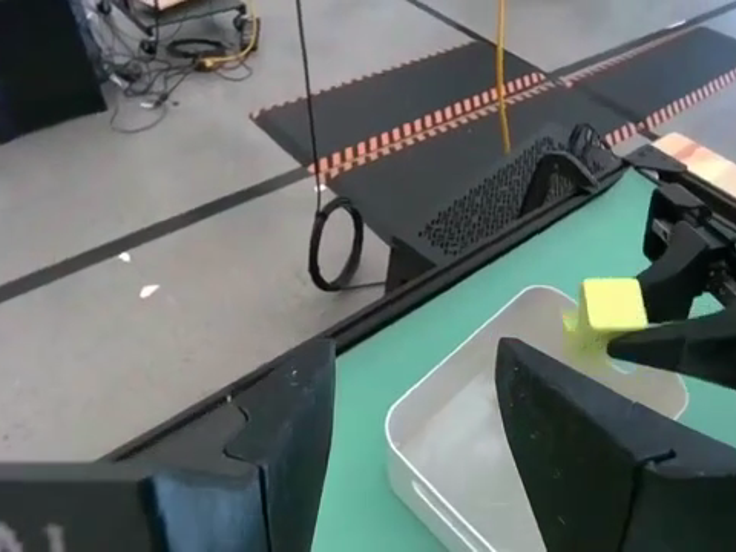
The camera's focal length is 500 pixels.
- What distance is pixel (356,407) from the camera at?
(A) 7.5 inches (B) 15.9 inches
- B
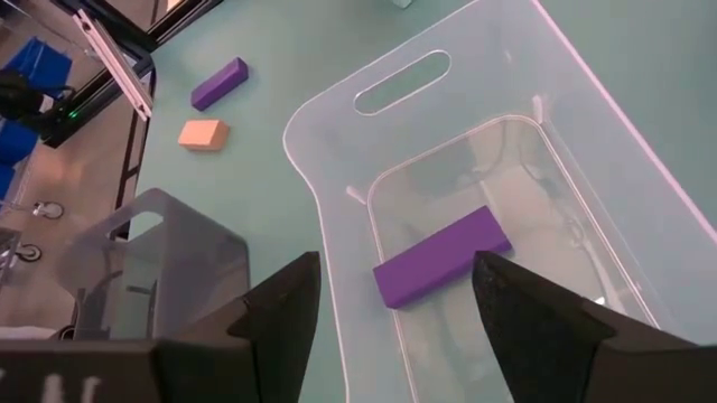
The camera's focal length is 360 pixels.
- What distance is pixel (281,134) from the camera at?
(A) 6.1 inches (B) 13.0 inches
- B
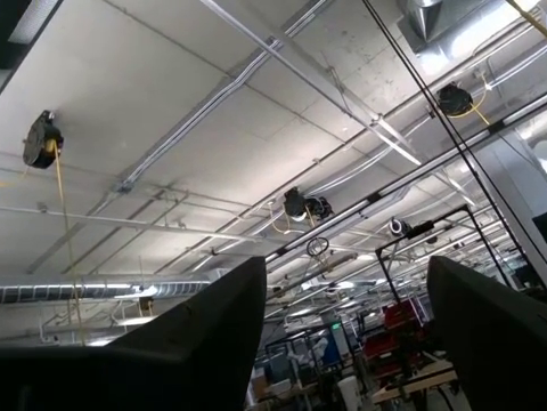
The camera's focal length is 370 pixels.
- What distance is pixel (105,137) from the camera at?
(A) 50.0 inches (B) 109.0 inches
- B
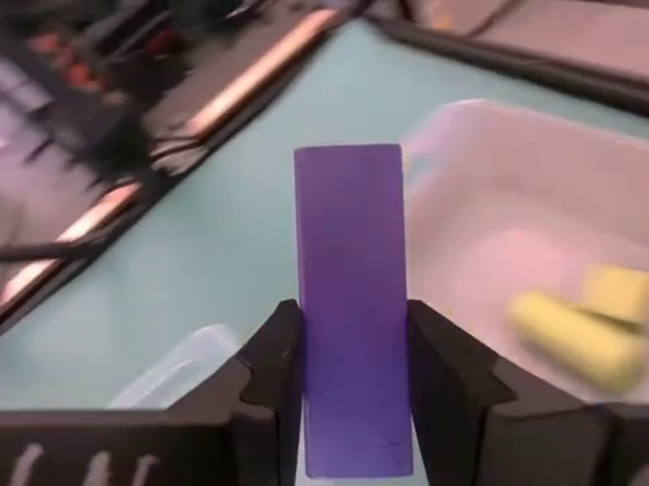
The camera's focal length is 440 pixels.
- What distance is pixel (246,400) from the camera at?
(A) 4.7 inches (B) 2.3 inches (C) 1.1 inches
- B
